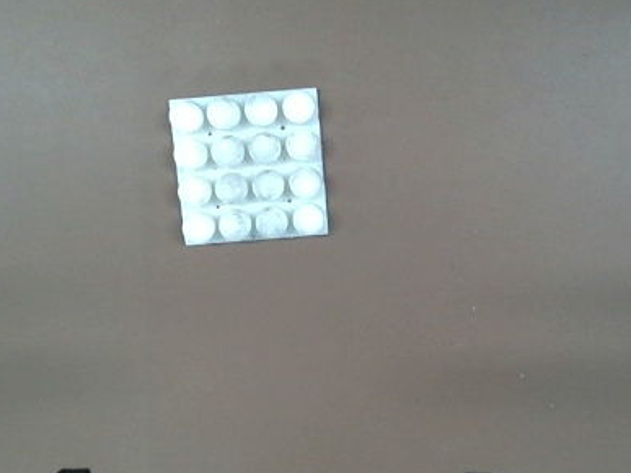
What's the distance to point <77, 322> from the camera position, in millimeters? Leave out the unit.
579
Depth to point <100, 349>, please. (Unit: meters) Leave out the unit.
0.582
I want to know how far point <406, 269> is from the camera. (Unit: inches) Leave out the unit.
22.3
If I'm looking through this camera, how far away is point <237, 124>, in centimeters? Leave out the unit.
54.8
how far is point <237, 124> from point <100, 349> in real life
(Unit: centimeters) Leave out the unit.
24.3
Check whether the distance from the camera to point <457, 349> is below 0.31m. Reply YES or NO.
NO.
